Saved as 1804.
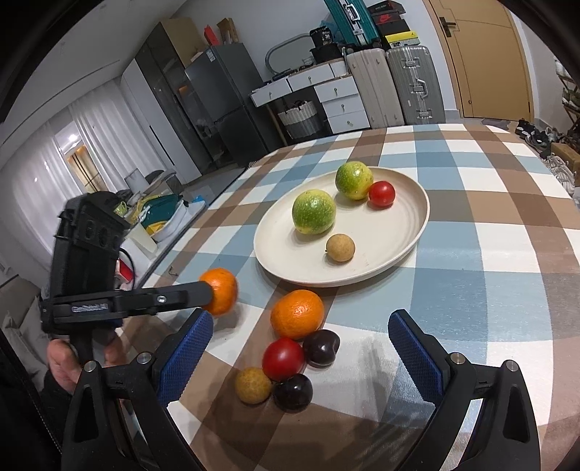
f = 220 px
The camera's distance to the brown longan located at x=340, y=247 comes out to 20 centimeters.
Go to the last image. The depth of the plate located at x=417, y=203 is 21 centimeters.
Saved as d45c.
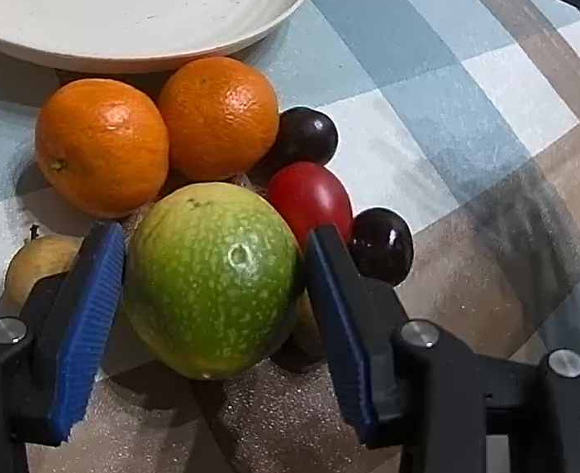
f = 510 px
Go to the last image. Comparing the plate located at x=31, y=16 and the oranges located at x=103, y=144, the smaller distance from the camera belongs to the oranges.
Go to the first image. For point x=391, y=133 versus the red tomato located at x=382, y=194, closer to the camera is the red tomato located at x=382, y=194.
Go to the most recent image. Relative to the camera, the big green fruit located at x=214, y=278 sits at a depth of 11 centimeters.
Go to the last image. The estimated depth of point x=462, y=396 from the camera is 7 centimeters.
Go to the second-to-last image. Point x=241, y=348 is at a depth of 19 centimeters.
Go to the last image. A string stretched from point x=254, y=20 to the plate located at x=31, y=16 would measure 11 centimeters.
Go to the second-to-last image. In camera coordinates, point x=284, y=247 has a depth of 26 centimeters.
